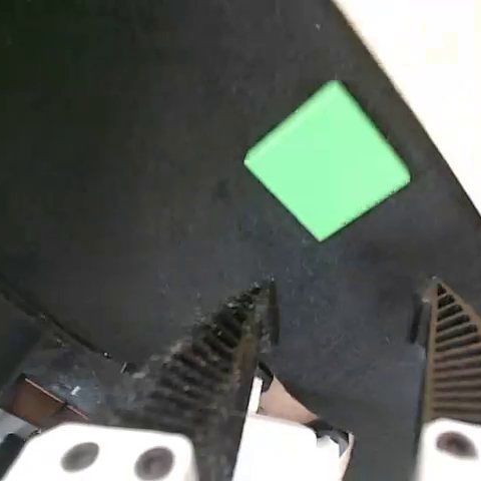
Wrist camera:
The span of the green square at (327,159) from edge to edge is 3.6 cm.
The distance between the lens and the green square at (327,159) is 13.3 cm.
